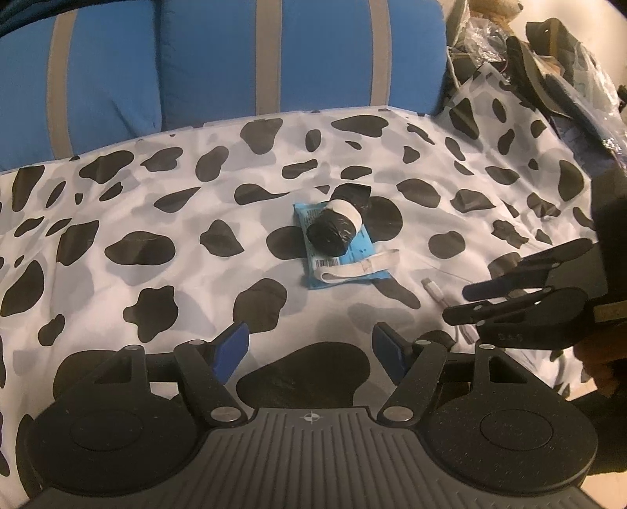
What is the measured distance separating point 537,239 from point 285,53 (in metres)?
0.53

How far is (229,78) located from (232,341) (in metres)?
0.47

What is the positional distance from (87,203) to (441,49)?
73.9cm

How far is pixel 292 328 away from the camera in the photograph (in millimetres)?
248

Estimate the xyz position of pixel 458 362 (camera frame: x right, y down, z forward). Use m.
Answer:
(0.052, 0.035, 0.088)

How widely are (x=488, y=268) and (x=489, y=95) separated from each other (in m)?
0.44

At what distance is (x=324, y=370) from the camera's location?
22.5 centimetres

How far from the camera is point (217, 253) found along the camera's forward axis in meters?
0.30

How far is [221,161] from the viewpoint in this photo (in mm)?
412

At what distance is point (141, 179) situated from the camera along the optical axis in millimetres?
350

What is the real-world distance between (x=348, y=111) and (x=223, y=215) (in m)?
0.34

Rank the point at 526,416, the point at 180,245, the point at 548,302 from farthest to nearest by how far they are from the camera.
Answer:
the point at 180,245 > the point at 548,302 > the point at 526,416

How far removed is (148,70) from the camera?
366 mm

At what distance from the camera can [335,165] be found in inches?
17.11

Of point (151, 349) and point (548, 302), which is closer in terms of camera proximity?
point (548, 302)

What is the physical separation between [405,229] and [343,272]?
4.50 inches

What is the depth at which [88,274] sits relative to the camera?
0.24m

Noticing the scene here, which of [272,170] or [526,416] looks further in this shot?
[272,170]

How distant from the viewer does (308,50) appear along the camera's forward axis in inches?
16.35

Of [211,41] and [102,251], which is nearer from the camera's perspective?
[102,251]

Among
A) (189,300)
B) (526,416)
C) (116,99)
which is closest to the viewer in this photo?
(526,416)

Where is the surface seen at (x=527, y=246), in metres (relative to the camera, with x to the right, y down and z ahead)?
(0.305, -0.020, 0.326)

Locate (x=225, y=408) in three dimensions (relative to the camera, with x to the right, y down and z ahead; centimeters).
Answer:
(-2.0, 3.6, 6.1)
